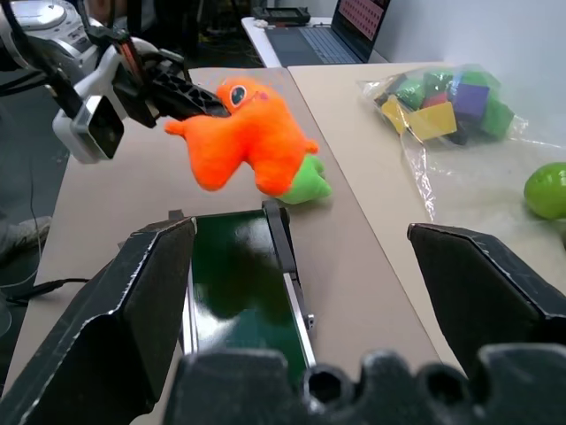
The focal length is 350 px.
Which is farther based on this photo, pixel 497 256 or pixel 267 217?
pixel 267 217

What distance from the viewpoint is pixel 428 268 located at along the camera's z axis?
9.3 cm

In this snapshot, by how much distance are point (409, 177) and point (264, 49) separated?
2.554ft

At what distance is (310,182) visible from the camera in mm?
433

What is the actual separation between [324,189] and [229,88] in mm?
196

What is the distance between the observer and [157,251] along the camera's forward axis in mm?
71

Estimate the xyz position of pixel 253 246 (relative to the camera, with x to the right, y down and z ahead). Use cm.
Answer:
(-2.5, 3.5, 34.1)

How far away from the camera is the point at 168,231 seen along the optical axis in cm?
8.0

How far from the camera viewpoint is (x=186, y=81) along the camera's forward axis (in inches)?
12.13

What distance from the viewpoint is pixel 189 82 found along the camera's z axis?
0.306m

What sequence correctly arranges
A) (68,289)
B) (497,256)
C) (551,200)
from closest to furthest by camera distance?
(497,256), (68,289), (551,200)

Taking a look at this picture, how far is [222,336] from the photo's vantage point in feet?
0.886

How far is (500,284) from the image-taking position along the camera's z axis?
0.064 metres

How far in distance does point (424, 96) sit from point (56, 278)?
22.33 inches

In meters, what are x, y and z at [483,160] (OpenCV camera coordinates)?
(0.315, -0.077, 0.534)

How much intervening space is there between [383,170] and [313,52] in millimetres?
740

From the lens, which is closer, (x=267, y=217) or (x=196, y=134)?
(x=196, y=134)

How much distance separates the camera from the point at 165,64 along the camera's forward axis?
308 mm

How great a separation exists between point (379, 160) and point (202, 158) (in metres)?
0.354

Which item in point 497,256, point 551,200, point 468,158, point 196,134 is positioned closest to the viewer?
point 497,256

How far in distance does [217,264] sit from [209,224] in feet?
0.166

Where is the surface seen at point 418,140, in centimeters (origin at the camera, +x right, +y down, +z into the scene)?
(21.6, -10.9, 53.8)
